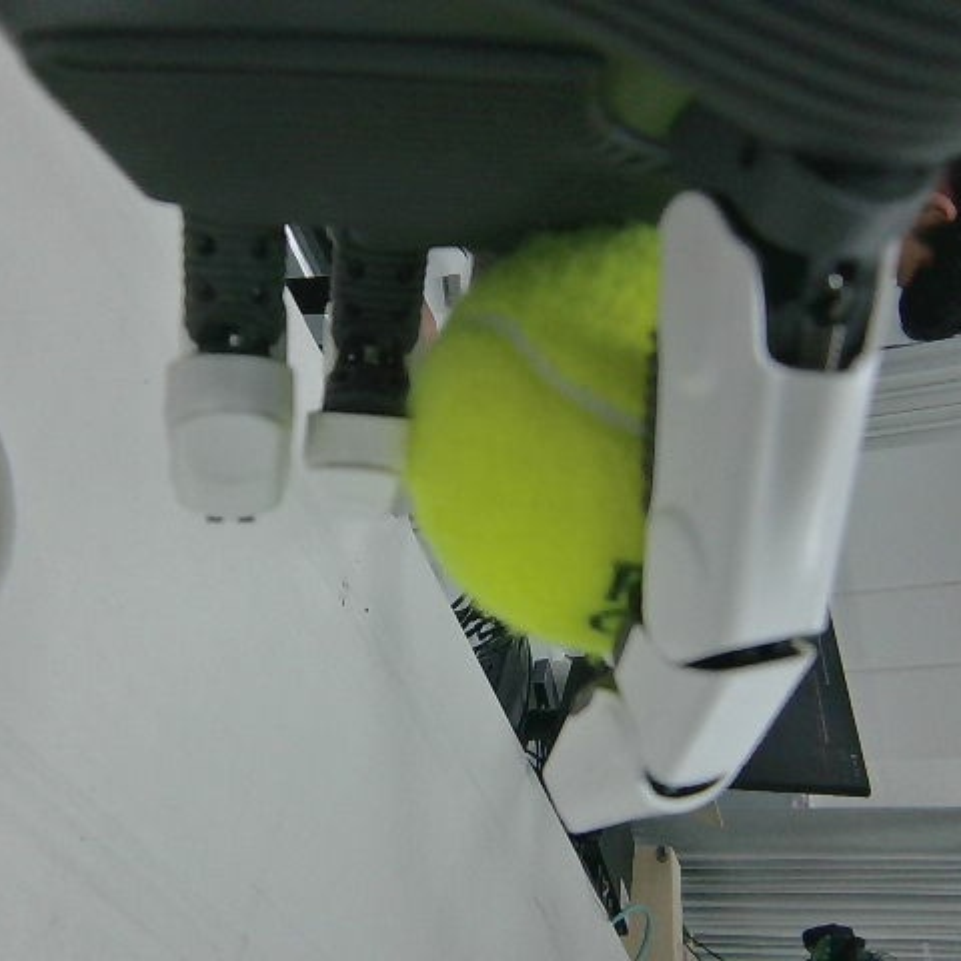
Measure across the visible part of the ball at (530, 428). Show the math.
Physical span ≈ 5.0 cm
Edges: (519, 632), (541, 239)
Apparent span = √((541 - 519)² + (632 - 239)²) = 394 px
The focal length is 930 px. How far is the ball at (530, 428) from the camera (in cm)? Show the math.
Distance = focal length × physical span / apparent span = 930 × 5.0 / 394 = 11.8 cm
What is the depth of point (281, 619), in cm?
55.1
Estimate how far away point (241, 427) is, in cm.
13.3
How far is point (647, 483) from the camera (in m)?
0.104
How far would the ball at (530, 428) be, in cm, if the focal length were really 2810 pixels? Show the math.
Distance = focal length × physical span / apparent span = 2810 × 5.0 / 394 = 35.7 cm
